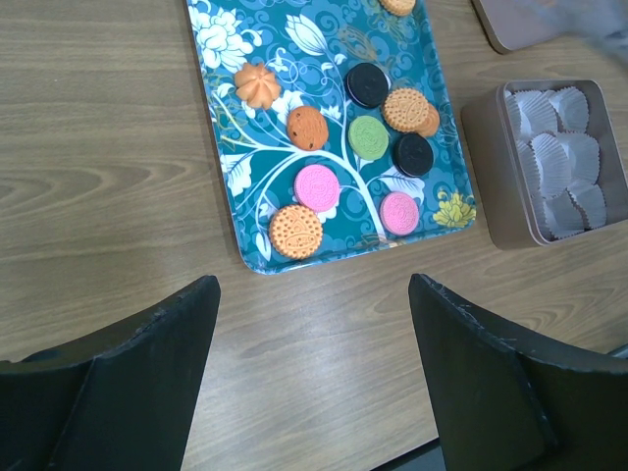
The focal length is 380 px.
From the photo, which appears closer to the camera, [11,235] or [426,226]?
[11,235]

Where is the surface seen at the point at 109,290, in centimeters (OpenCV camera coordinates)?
(-15.5, 3.9, 28.4)

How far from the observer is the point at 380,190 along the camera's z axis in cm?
39.0

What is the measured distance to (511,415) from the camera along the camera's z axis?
72 millimetres

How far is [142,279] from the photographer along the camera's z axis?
295 millimetres

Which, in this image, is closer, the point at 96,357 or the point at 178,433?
the point at 96,357

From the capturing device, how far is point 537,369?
6.3 cm

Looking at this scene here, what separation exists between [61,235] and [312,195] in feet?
0.658

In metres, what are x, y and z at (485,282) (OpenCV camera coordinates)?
(0.191, 0.050, 0.435)

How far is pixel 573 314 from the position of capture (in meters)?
0.488

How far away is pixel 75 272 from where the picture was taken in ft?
0.910

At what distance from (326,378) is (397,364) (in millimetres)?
77

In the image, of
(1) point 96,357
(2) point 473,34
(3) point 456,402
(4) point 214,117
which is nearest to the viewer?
(1) point 96,357

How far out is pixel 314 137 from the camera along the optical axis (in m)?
0.361

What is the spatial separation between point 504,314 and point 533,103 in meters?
0.260

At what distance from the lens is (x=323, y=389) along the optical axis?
13.43 inches

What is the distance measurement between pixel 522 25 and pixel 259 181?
451 mm
